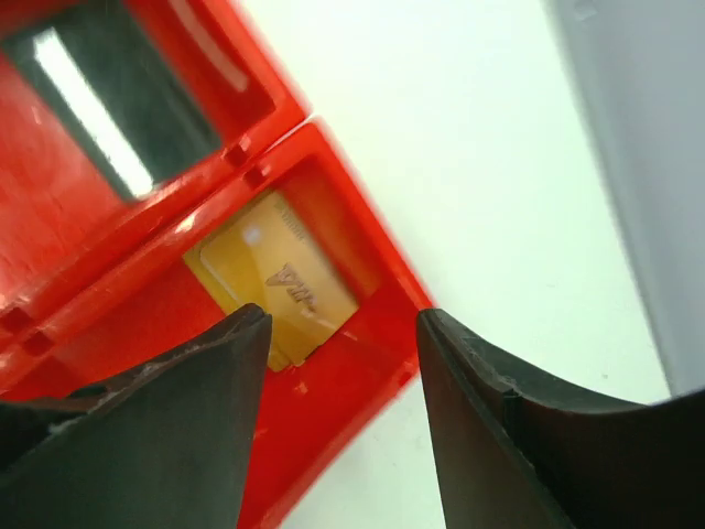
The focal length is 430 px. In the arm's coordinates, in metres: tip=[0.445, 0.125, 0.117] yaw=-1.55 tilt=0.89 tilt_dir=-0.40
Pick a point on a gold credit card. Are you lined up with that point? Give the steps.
Gold credit card: pixel (262, 259)
Going straight down, the gripper lands at: (263, 281)
Offset right in the image ≈ 0.000 m
Offset up in the image ≈ 0.012 m
Image right, in the arm's axes = (cos(yaw), sin(yaw)) = (cos(-1.55), sin(-1.55)) = (0.021, -1.000)
Image up, in the arm's axes = (-sin(yaw), cos(yaw)) = (1.000, 0.021)
Move = offset right · image right + offset up · image up = 0.000 · (0.021, -1.000) + 0.012 · (1.000, 0.021) = (0.012, 0.000) m
Goal = tip + move = (0.445, 0.125) + (0.012, 0.000) = (0.457, 0.125) m
Length of the move = √(0.012² + 0.000²) = 0.012 m
Lined up (within 0.02 m)? 0.012 < 0.02, so yes
